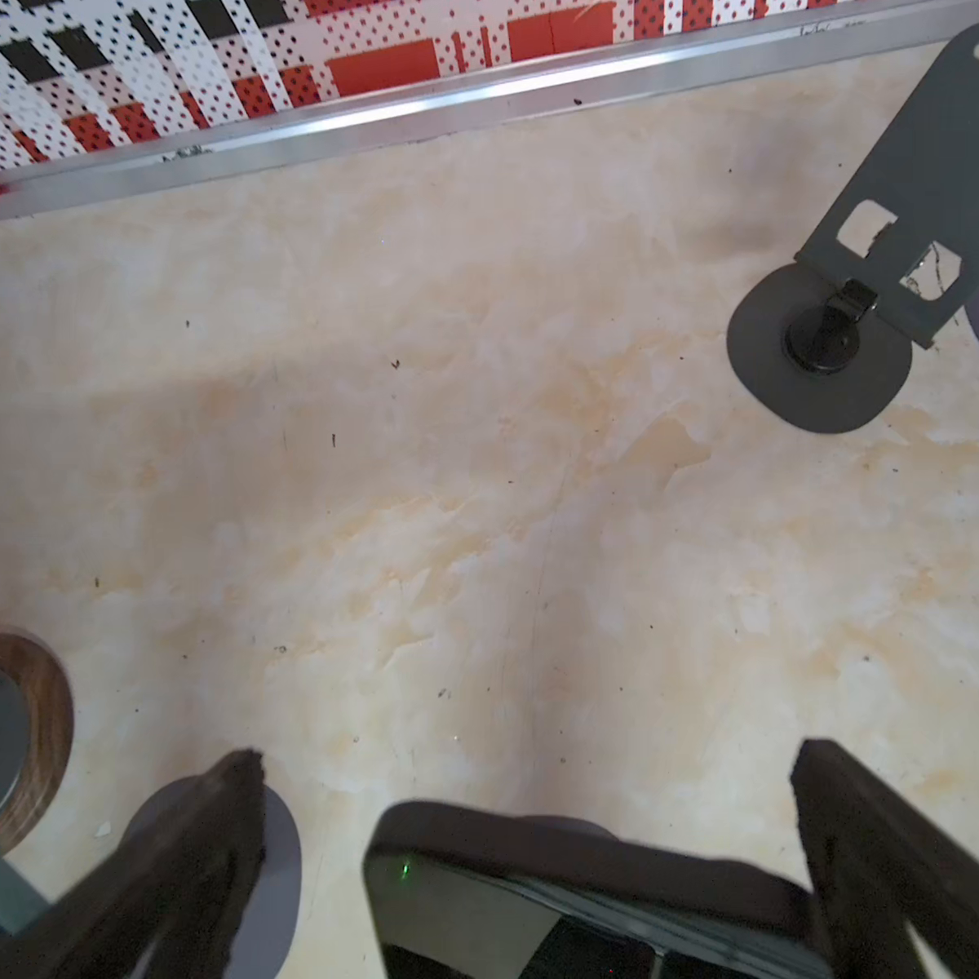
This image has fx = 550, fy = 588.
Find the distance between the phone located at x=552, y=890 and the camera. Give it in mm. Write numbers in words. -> seventy-seven millimetres
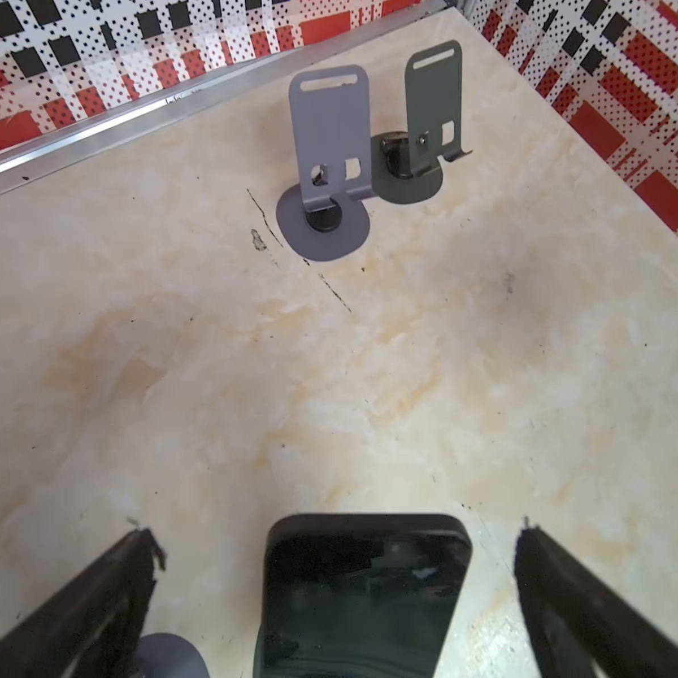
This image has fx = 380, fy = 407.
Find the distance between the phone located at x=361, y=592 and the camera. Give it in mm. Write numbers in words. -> one hundred thirty-three millimetres
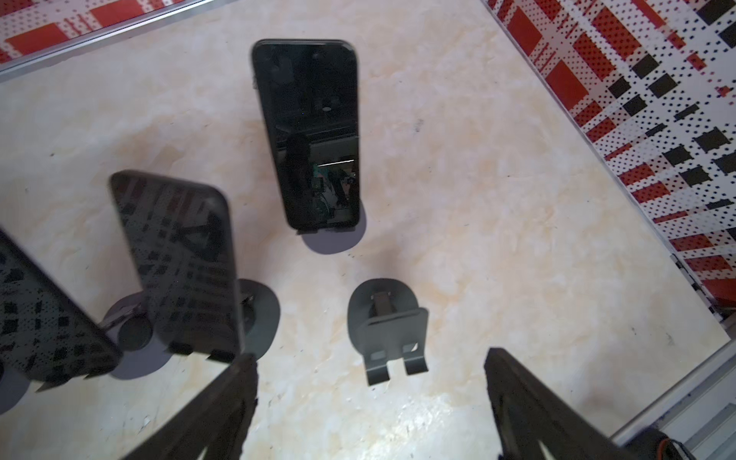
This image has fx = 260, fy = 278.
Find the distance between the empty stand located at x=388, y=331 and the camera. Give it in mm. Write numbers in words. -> two hundred ten millimetres
